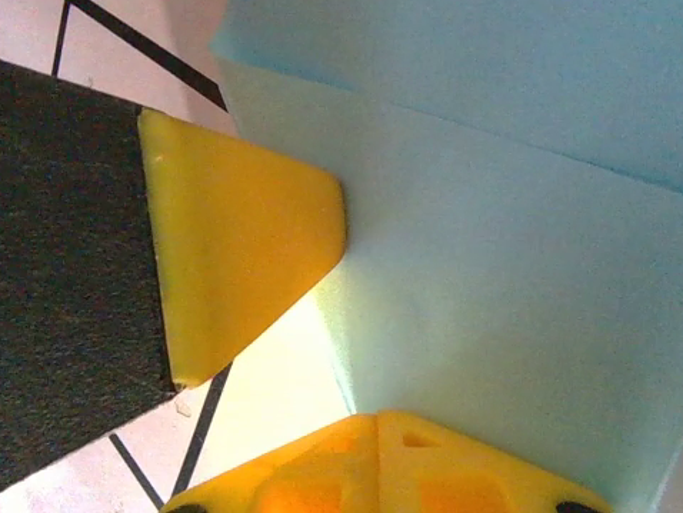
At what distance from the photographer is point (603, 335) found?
0.235 feet

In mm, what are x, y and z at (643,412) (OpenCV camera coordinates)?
(38, 20, 70)

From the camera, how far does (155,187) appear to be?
67 mm

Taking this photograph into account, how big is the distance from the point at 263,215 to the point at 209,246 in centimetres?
1.1

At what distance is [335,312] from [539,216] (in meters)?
0.041

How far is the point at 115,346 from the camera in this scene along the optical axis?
0.220ft

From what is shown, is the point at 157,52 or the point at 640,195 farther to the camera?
the point at 157,52

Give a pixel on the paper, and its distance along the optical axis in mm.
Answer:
[550, 273], 75 mm

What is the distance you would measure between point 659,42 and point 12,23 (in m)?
0.190

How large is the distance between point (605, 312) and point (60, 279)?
2.59 inches

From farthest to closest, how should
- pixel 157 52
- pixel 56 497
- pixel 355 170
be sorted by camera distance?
1. pixel 56 497
2. pixel 157 52
3. pixel 355 170

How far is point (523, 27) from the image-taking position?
0.244ft

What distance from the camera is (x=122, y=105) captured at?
64mm

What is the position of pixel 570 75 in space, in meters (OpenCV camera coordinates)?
(0.030, -0.024, 0.071)

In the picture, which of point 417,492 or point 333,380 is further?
point 333,380

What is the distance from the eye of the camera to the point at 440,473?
0.071 meters

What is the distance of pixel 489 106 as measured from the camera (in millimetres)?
79

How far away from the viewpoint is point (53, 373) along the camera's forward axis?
0.212 ft
